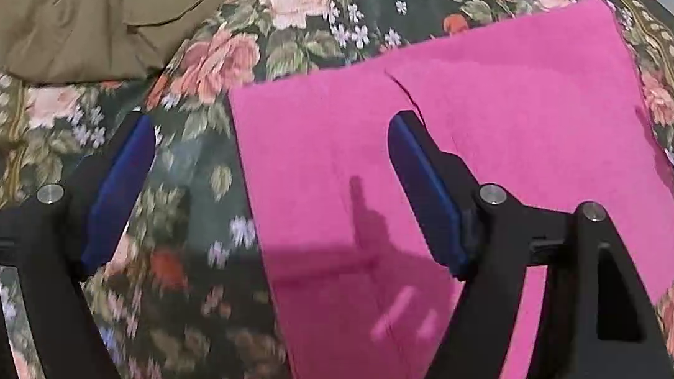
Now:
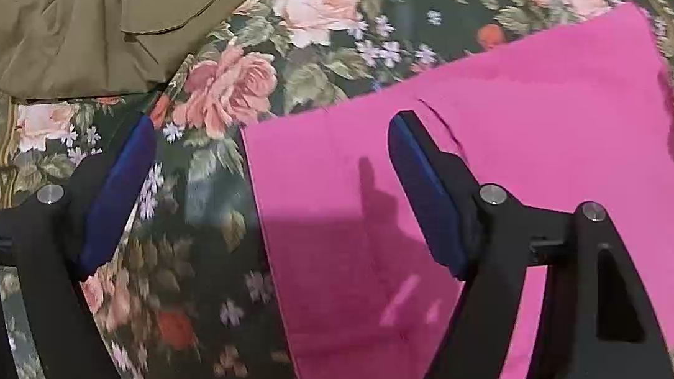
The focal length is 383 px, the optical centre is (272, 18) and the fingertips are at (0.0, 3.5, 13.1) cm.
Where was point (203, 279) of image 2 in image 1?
[194, 224]
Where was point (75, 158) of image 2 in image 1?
[79, 136]
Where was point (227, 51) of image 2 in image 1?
[218, 34]
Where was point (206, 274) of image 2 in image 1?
[196, 220]
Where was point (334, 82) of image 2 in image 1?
[310, 58]
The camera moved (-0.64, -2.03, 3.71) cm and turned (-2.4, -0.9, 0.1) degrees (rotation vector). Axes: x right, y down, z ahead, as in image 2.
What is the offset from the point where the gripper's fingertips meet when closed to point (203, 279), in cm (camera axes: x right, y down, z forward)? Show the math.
In image 1: (194, 224)
Lens distortion: too large to triangulate
Depth by eye: about 14.5 cm
Right of the camera: about -3.2 cm
Down from the camera: about 12.1 cm
From the fingertips = (right, down, depth) - fingertips = (-3.2, 12.1, 14.5) - (0.0, 3.5, 13.1) = (-3.2, 8.6, 1.4) cm
Between the fingers? no
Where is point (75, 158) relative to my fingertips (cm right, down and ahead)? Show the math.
In image 1: (79, 136)
Lens distortion: too large to triangulate
Depth by eye: about 24.7 cm
Right of the camera: about -14.8 cm
Down from the camera: about 10.6 cm
From the fingertips = (right, down, depth) - fingertips = (-14.8, 10.6, 24.7) - (0.0, 3.5, 13.1) = (-14.8, 7.1, 11.6) cm
Between the fingers? no
